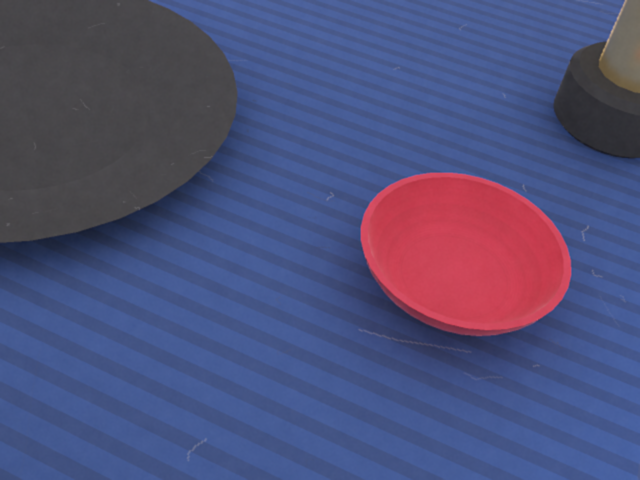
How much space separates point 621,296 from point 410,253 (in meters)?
0.098

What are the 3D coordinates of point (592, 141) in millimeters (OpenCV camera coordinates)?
(147, -53, 402)

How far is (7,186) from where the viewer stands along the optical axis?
0.338 metres

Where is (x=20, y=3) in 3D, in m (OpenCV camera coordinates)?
(-0.171, -0.135, 0.424)

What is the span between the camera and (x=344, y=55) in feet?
1.466

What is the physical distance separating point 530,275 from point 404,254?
56mm

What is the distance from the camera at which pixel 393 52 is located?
0.455m

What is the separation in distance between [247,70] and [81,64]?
9.1 centimetres

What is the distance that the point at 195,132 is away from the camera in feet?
1.189

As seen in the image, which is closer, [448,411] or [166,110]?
[448,411]

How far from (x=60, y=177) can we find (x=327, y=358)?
153 millimetres

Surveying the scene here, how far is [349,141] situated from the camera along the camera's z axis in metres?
0.392

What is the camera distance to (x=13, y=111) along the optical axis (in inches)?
14.71

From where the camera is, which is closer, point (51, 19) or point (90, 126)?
point (90, 126)

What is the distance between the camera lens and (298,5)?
18.94 inches

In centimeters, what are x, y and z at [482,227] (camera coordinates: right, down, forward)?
(7.6, -0.6, 34.5)

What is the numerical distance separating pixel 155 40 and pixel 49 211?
141 millimetres

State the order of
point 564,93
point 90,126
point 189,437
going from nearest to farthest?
point 189,437
point 90,126
point 564,93

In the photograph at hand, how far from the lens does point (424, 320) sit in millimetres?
291

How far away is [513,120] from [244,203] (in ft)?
0.550

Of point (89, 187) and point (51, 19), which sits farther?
point (51, 19)

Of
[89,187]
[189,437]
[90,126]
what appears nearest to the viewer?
[189,437]

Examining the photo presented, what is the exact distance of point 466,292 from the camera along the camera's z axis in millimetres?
323
